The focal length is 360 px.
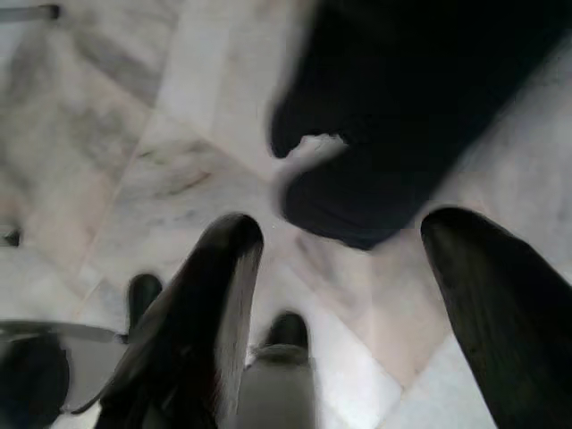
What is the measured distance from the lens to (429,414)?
599 millimetres

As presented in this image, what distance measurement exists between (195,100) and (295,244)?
32.4 cm

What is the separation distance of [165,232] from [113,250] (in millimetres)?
105

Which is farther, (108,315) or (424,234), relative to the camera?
(108,315)

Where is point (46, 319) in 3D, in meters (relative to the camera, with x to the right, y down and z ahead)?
(-0.439, 0.204, 0.659)

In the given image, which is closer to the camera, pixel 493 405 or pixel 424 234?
pixel 493 405

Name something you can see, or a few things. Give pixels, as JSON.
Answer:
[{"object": "black garment", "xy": [421, 117]}]

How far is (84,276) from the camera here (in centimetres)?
66.3

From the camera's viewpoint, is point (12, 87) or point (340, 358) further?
point (12, 87)

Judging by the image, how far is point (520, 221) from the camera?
618mm

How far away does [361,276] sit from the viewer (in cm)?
62.4

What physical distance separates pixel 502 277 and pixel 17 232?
2.704ft

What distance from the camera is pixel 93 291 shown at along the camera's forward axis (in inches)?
25.96

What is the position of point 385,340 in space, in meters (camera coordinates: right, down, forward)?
(0.170, 0.226, 0.613)

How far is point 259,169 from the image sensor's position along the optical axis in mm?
653

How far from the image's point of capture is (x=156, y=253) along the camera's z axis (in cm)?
65.7

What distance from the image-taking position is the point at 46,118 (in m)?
0.712

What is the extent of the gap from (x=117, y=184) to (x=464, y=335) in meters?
0.692
